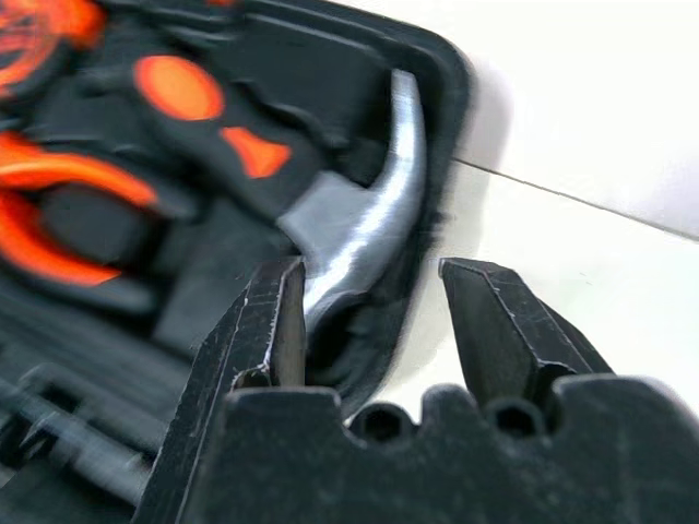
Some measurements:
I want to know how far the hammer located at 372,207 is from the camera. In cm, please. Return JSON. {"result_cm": 14.1}
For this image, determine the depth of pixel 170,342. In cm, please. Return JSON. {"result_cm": 14.1}
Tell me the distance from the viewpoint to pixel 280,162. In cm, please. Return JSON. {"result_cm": 14.8}
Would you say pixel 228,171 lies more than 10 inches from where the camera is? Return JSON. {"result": false}
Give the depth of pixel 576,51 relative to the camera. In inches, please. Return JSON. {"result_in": 6.3}
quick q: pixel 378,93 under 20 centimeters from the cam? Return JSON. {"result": true}
